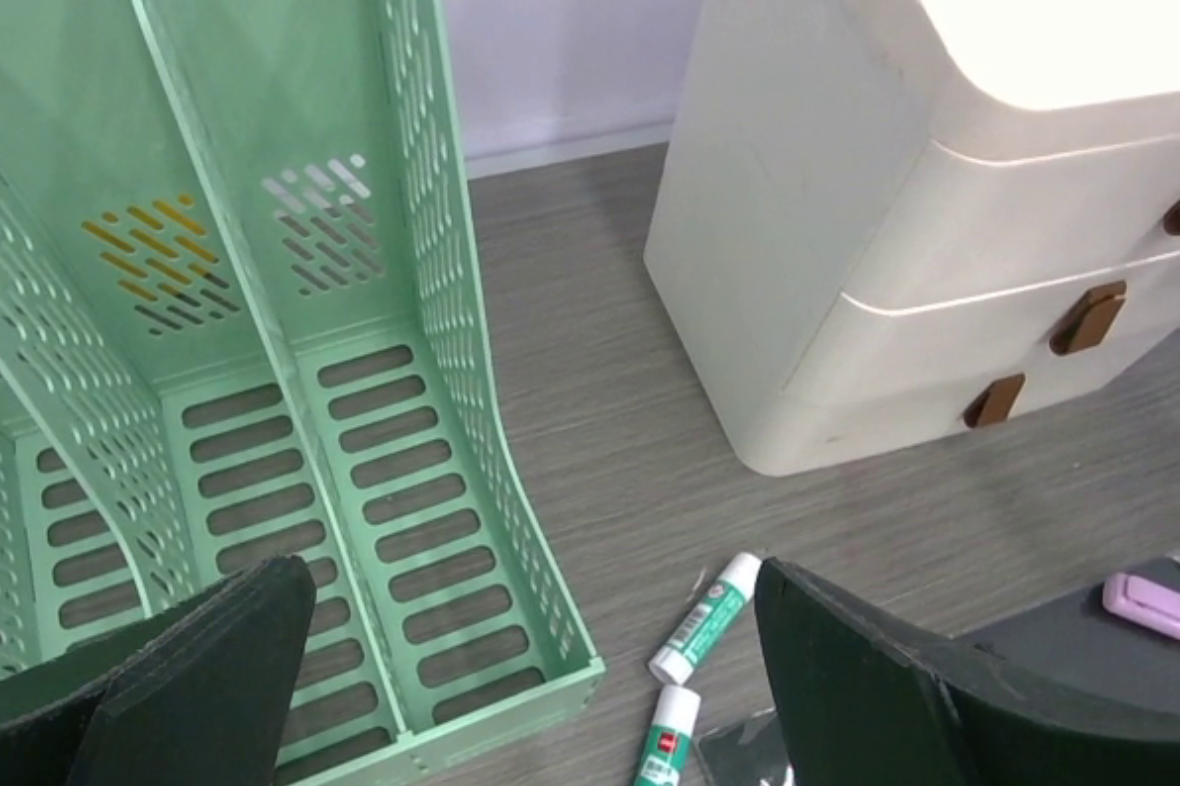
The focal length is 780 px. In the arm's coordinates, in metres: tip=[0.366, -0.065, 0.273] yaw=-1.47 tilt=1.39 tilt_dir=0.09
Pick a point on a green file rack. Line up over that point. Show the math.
Green file rack: at (210, 394)
Where the gripper would land: (515, 779)
Gap right in the picture ≈ -0.180 m
Gap up in the picture ≈ 0.207 m
Picture right, in the arm's axes = (cos(yaw), sin(yaw)) = (cos(-1.47), sin(-1.47)) = (0.101, -0.995)
Picture up, in the arm's axes = (-sin(yaw), cos(yaw)) = (0.995, 0.101)
Move = gap right · picture right + gap up · picture up = -0.180 · (0.101, -0.995) + 0.207 · (0.995, 0.101) = (0.188, 0.200) m
New position = tip + move = (0.366, -0.065) + (0.188, 0.200) = (0.554, 0.135) m
Length of the move = √(0.188² + 0.200²) = 0.274 m
Lined up to begin with (within 0.02 m)? 0.274 ≥ 0.02, so no
